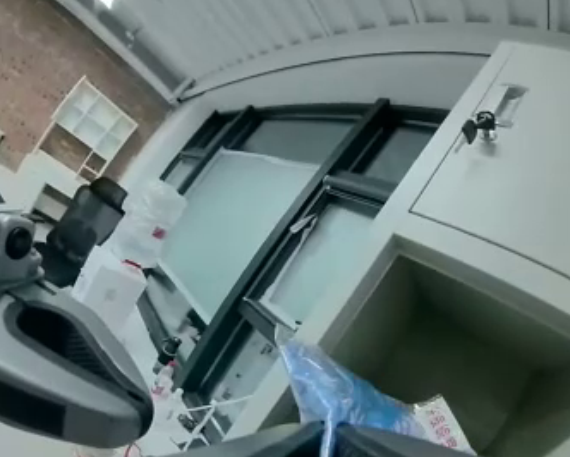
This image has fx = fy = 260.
- Report the depth value at the surface at <507, 265>. Report lengths in cm. Round it. Write numbers in words.
- eighteen centimetres
- Who is nearer to the camera, the surface at <436, 66> or the surface at <117, 176>?
- the surface at <436, 66>
- Depth check: which is nearer the camera, the surface at <483, 114> or the surface at <445, 366>?
- the surface at <483, 114>
- Is the surface at <548, 129> set back farther from the camera than the surface at <509, 277>?
- yep
- How much is the distance from the surface at <483, 114> to the surface at <548, 129>? Report lengths in cm. Round it. Write numbers in words.
- nine centimetres
- How far off is the surface at <436, 66> from the surface at <117, 176>? Report lengths in cm. Round it. Write numbers in words.
- four hundred twenty centimetres
